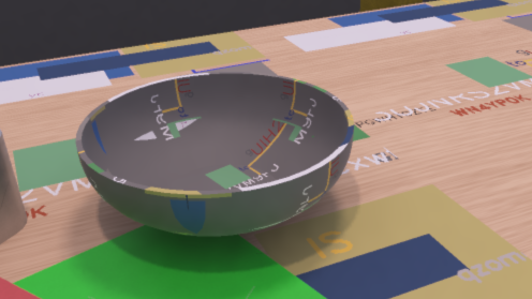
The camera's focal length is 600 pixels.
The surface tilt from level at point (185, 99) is 75°.
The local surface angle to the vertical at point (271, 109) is 29°.
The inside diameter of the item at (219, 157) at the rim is 140 mm.
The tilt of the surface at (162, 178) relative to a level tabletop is 27°.
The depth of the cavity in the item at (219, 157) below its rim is 46 mm.
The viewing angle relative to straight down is 62°.
